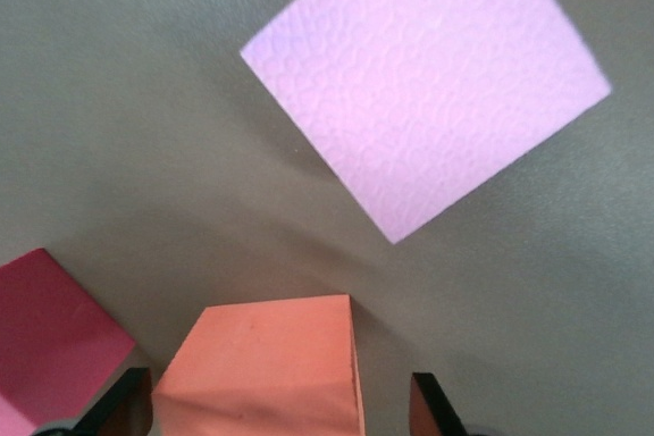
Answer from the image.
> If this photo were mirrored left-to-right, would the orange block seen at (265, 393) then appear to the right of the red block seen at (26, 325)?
No.
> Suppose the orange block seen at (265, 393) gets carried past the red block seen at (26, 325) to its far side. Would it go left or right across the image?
Left.
